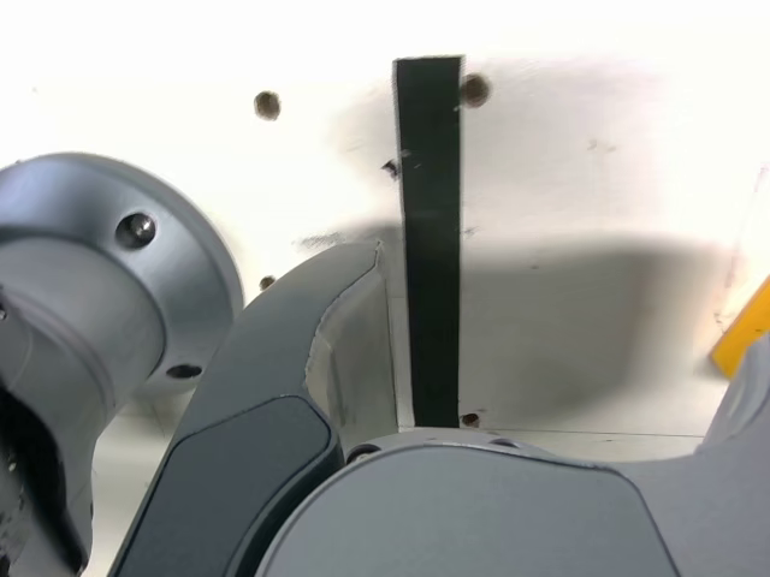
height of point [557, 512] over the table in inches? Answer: 4.6 inches
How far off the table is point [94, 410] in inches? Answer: 2.5 inches
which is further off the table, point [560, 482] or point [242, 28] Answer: point [560, 482]
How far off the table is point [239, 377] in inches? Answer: 3.7 inches
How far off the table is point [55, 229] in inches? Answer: 0.9 inches
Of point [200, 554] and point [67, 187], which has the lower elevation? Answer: point [67, 187]
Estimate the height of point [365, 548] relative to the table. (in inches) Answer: 4.8 inches
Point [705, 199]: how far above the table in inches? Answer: 0.0 inches
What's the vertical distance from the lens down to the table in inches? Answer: 6.0 inches
